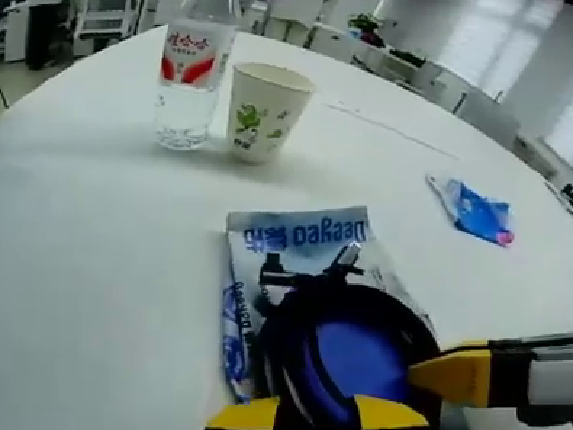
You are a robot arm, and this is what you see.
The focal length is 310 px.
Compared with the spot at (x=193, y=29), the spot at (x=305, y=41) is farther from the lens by 249.5 centimeters.
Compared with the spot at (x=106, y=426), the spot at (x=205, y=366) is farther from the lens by 3.8 centimeters.
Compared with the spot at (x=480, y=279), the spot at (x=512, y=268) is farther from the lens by 4.9 centimeters.
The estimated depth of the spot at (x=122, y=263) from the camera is 16.5 centimeters.
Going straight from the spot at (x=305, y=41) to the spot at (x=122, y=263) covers 307.4 centimeters.
